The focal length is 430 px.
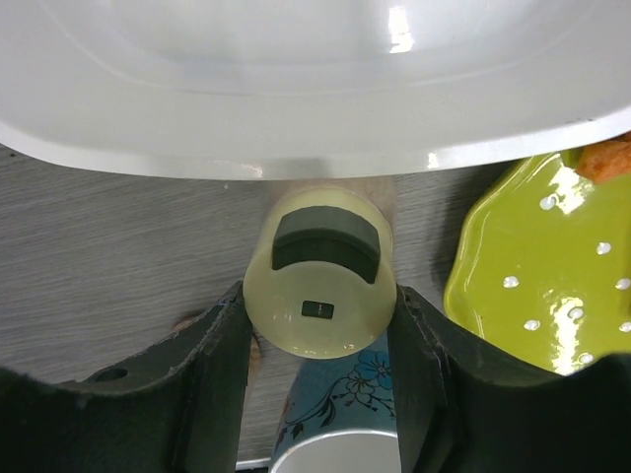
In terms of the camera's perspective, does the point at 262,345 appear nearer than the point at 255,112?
No

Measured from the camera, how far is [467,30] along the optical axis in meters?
0.189

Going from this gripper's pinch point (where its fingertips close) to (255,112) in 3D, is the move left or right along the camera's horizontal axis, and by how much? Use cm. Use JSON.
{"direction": "left", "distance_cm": 2.8}

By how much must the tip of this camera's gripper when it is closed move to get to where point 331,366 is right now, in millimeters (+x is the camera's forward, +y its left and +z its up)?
(54, -4, -43)

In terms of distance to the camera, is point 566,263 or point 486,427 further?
point 566,263

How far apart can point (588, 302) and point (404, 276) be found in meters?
0.107

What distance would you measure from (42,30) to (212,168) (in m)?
0.102

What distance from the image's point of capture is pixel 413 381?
3.98 inches

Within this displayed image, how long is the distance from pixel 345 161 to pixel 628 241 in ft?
0.586

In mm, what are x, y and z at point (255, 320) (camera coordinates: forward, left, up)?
(131, 18, -26)

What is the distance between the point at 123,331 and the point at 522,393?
0.287m

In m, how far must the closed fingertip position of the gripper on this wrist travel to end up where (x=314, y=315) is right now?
0.021

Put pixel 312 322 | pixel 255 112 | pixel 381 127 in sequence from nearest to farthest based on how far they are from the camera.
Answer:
pixel 312 322, pixel 381 127, pixel 255 112

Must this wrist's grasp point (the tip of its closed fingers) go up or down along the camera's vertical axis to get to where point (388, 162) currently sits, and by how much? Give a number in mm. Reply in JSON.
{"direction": "up", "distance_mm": 44}

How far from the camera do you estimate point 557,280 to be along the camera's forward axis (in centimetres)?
23.4

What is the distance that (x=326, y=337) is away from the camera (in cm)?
13.2

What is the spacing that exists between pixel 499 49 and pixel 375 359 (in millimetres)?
153

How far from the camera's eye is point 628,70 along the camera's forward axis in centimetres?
13.5

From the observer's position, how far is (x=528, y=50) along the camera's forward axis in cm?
18.2

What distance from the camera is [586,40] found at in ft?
0.528

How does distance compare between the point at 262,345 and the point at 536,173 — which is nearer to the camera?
the point at 536,173

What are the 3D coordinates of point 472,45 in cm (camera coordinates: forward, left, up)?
(19.0, -7.2, 8.7)

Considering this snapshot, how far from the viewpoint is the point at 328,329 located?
13.1 cm

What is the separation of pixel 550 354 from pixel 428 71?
18.6cm

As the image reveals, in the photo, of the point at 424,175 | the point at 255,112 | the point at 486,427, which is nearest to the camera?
the point at 486,427

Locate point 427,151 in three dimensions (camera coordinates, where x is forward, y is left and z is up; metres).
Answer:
(0.138, -0.037, 0.028)

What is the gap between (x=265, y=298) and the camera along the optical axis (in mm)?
128
